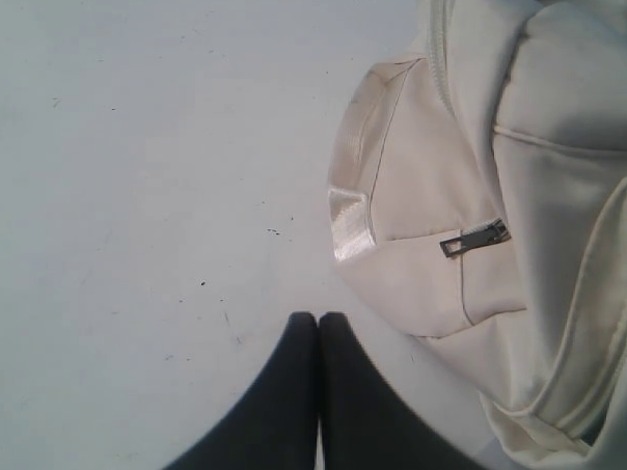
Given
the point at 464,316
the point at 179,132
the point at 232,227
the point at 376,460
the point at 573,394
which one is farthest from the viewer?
the point at 179,132

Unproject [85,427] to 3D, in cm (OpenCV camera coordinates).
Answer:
(-10.4, 8.8, 23.9)

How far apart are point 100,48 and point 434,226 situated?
1.349 ft

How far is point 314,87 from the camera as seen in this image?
0.440 metres

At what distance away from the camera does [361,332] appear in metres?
0.267

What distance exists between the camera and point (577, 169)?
145 millimetres

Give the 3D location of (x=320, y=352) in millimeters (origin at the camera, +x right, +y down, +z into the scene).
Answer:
(1, 22, 97)

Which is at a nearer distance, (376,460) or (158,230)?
(376,460)

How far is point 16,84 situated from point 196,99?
0.542 ft

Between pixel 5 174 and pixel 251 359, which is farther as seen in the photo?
pixel 5 174

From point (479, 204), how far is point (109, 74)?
1.217 ft

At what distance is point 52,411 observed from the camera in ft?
0.802

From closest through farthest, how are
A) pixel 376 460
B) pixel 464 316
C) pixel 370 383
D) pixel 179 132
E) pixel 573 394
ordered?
pixel 376 460
pixel 370 383
pixel 573 394
pixel 464 316
pixel 179 132

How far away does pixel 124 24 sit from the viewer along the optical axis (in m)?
0.541

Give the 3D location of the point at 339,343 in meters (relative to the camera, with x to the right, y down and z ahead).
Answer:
(0.005, 0.021, 0.100)

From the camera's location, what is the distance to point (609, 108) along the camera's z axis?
0.134 metres

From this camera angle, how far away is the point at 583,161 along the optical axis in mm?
144

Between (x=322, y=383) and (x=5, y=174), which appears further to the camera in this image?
(x=5, y=174)

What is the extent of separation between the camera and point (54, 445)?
23.4 cm

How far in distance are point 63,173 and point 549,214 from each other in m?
0.327

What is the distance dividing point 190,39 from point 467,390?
42.9 centimetres

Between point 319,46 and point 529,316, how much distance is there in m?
0.398

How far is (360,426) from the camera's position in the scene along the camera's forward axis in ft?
0.242
